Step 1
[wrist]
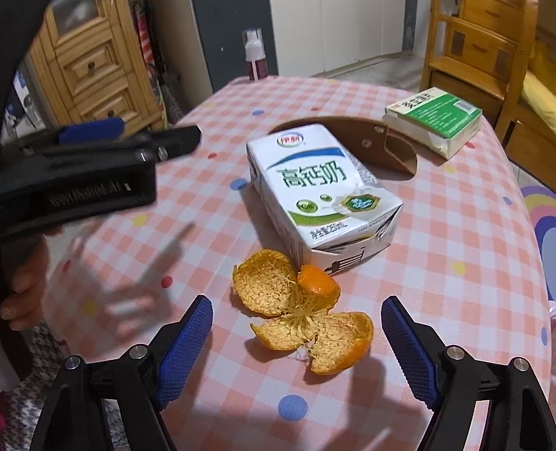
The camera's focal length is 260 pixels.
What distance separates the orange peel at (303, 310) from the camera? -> Estimated at 13 centimetres.
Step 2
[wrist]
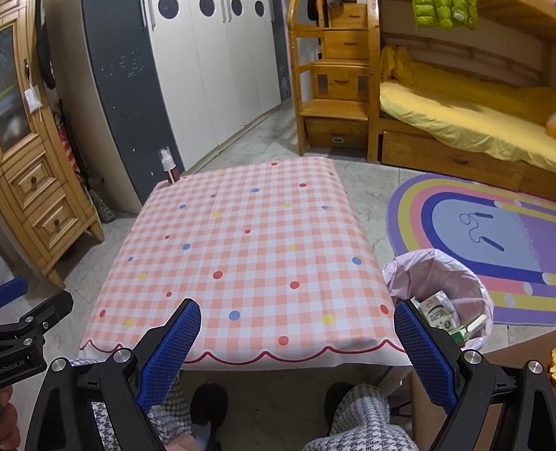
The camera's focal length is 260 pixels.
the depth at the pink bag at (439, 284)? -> Approximately 52 centimetres.
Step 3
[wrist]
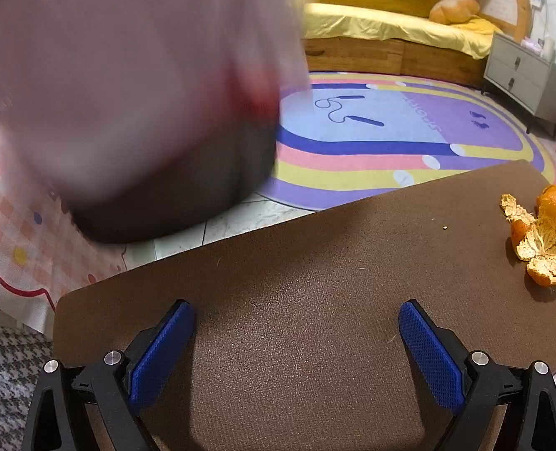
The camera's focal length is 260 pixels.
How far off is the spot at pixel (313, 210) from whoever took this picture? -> Somewhere near 54 centimetres.
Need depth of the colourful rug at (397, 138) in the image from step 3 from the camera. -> It's roughly 69 centimetres from the lens.
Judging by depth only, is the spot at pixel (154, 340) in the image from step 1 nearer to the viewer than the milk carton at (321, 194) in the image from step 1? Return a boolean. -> True
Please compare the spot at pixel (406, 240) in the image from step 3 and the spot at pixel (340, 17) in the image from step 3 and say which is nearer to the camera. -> The spot at pixel (406, 240) in the image from step 3 is closer to the camera.
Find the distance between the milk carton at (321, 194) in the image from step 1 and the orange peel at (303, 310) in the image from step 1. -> That's roughly 7 centimetres.
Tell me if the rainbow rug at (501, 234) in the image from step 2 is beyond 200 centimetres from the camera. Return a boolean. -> False
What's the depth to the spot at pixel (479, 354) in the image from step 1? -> Its depth is about 10 centimetres.
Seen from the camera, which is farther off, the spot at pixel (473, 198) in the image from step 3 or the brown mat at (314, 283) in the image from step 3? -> That would be the spot at pixel (473, 198) in the image from step 3.
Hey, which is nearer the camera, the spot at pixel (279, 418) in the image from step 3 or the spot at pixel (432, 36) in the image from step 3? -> The spot at pixel (279, 418) in the image from step 3, it seems.
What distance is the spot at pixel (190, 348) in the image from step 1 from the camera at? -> The depth is 9 centimetres.
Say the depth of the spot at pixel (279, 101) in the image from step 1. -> The spot at pixel (279, 101) in the image from step 1 sits about 32 centimetres away.
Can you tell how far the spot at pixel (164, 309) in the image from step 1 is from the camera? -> Roughly 15 centimetres from the viewpoint.
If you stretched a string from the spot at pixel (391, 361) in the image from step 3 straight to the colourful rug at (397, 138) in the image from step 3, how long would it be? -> Around 75 centimetres.
